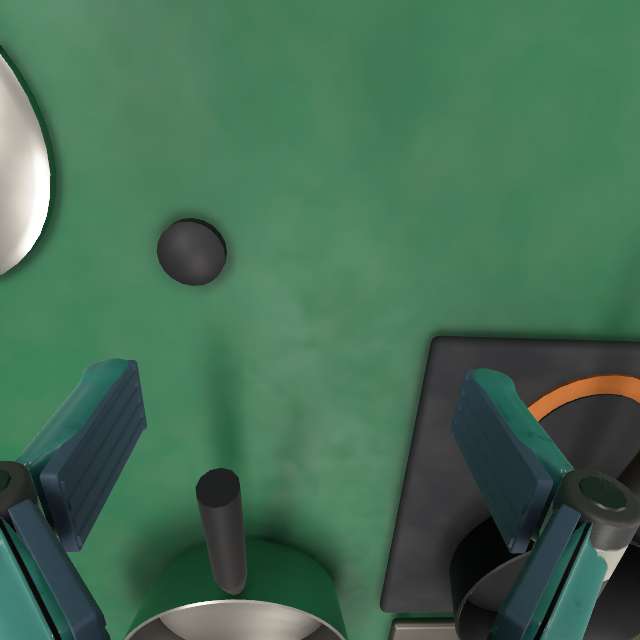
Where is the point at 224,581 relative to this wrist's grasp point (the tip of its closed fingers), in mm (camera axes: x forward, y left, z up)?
(126, 52, -134)

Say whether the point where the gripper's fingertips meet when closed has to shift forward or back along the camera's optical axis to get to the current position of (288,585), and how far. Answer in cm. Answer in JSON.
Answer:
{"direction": "forward", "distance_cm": 18.1}

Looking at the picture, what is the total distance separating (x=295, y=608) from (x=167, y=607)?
88 mm

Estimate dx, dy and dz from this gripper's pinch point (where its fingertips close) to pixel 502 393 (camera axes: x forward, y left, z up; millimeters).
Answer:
(-15, -55, 3)

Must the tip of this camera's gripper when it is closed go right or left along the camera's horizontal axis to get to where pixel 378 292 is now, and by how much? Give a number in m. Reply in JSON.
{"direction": "right", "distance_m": 0.040}

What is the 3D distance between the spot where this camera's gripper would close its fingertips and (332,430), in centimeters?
17.6

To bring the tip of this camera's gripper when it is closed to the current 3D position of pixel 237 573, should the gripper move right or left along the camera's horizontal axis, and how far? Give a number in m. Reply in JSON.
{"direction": "left", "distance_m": 0.044}

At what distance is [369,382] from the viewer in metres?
0.28

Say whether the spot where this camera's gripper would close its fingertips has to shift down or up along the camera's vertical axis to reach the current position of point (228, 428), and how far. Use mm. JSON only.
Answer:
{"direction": "down", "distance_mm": 51}

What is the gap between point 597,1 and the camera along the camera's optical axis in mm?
196

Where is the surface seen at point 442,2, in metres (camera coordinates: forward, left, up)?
(0.194, -0.055, 0.142)

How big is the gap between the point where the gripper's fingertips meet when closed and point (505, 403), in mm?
58

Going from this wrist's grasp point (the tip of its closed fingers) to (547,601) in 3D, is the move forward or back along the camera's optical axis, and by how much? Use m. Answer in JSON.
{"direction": "back", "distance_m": 0.065}

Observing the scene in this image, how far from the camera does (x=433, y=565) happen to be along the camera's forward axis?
35.6 centimetres

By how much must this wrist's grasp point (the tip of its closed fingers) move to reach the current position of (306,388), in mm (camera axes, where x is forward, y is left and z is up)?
(150, 4, -22)

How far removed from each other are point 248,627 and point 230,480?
10.50 inches

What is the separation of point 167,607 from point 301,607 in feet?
0.30

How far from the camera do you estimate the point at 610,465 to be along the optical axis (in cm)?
30.8

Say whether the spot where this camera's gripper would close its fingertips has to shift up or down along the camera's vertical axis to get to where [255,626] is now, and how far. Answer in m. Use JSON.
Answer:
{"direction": "down", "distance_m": 0.256}

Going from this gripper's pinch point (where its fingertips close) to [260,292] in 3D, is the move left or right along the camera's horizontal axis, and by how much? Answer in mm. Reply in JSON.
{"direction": "left", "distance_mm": 29}
